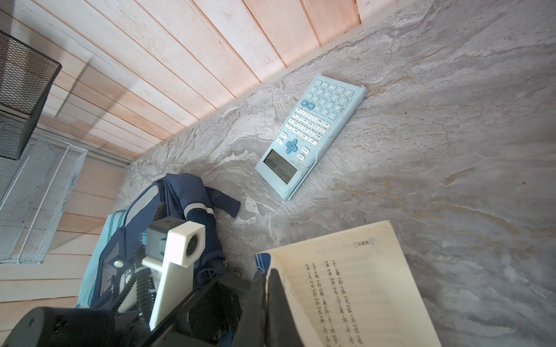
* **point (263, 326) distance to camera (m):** 0.063
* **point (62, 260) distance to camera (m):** 0.642
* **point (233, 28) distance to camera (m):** 0.335
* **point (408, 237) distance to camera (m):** 0.176
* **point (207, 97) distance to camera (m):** 0.479
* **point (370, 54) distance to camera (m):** 0.259
